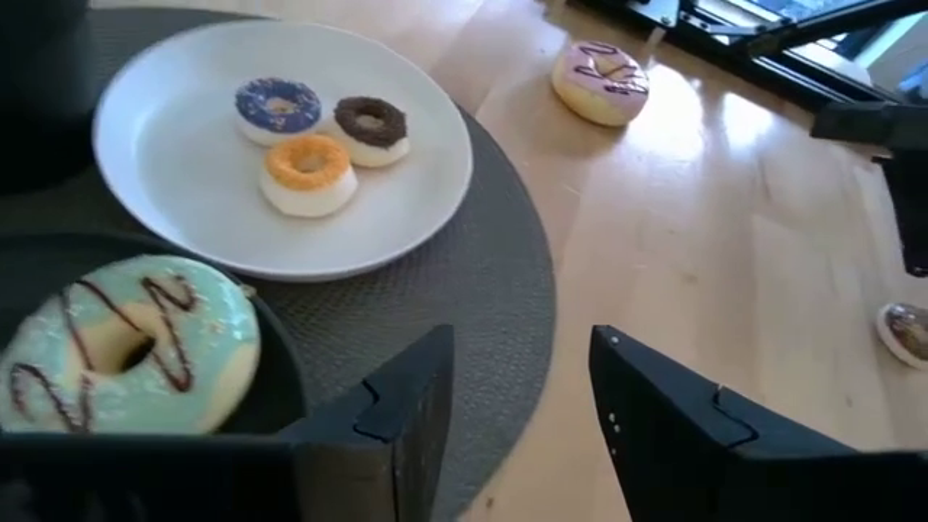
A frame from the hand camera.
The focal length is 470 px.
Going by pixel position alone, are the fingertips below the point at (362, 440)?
no
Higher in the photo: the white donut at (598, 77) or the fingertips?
the white donut at (598, 77)
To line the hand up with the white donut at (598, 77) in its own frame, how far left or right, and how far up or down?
right 9.4 cm, up 7.0 cm
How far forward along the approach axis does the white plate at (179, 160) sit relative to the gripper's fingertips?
15.7 cm
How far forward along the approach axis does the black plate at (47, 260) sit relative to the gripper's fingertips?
8.3 cm
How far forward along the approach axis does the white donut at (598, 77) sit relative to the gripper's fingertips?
31.2 cm
